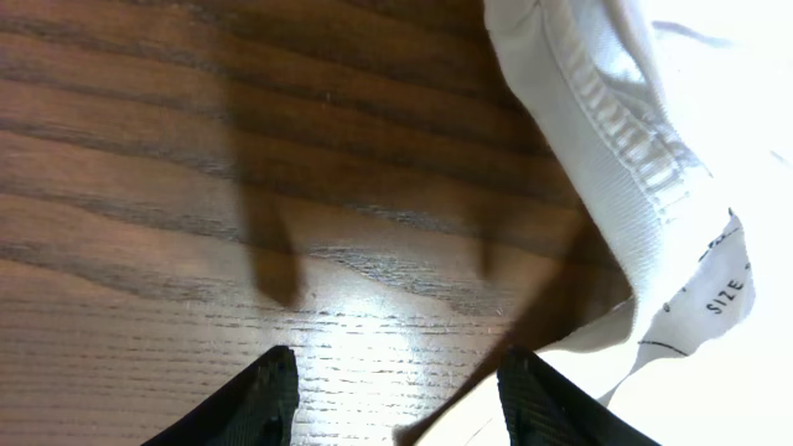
Q: Is it a move to the right to line the TCP up with the garment @ (700, 327)?
A: Yes.
Q: How far must the jaws travel forward to reach the level of the garment @ (700, 327), in m? Reply in plain English.
A: In the pointing direction, the distance still to close between the jaws and the garment @ (700, 327) is 0.021 metres.
